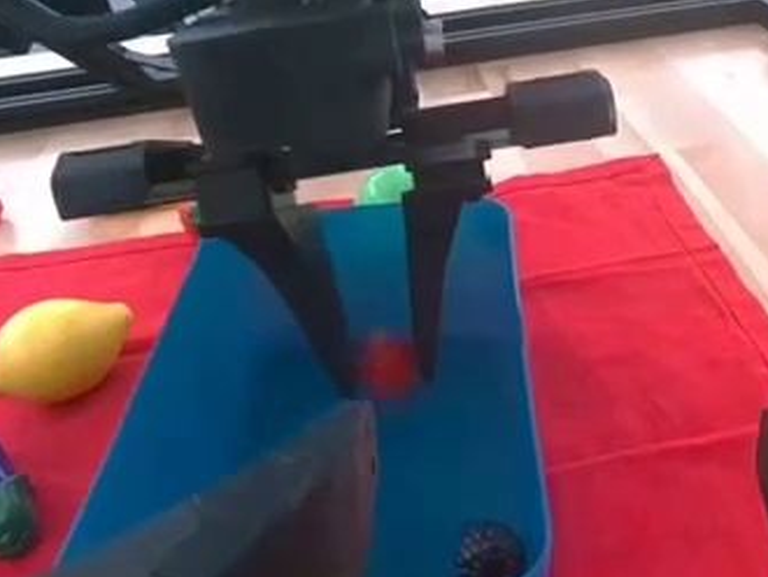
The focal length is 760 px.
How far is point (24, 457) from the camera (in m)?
0.310
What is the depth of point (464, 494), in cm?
28.1
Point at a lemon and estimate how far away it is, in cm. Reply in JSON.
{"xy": [57, 345], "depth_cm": 32.0}
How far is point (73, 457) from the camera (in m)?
0.308
